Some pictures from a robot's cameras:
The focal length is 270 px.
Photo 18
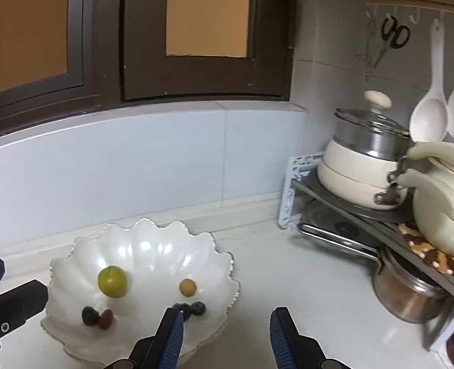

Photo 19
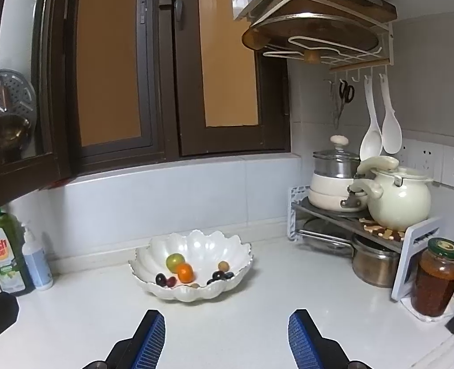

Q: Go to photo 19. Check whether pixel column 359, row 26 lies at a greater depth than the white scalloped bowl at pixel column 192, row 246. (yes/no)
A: No
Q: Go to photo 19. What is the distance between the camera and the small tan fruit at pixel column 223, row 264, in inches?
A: Approx. 24.8 inches
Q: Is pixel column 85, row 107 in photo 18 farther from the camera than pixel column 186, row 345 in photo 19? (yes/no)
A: Yes
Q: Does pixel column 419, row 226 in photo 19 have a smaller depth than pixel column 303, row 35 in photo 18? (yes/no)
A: Yes
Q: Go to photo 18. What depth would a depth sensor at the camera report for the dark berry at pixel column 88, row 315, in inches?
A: Approx. 12.0 inches
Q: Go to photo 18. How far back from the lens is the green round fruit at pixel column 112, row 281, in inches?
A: Approx. 13.9 inches
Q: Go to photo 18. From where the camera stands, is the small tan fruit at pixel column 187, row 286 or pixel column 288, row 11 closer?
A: The small tan fruit at pixel column 187, row 286
